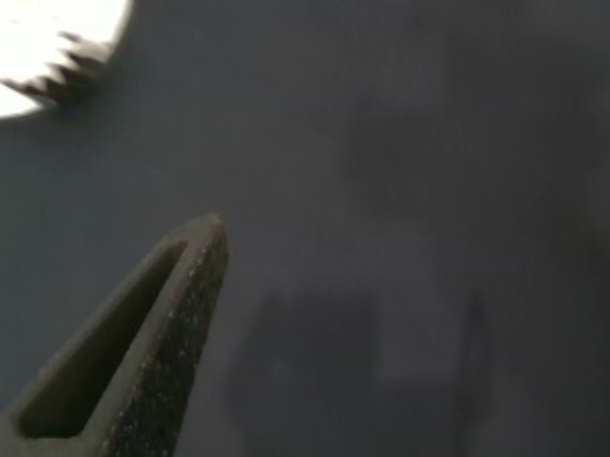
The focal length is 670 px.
measured depth of pixel (139, 9): 34.8 cm
pixel (58, 227) depth from viewpoint: 34.3 cm
distance pixel (58, 227) to pixel (122, 445): 27.7 cm
true distance pixel (192, 9) to pixel (456, 25): 13.2 cm
depth of pixel (347, 136): 34.3 cm
pixel (283, 134) ↔ pixel (347, 136) distance: 3.2 cm
distance camera to pixel (283, 134): 34.4 cm
pixel (456, 25) distance from viewpoint: 34.6 cm
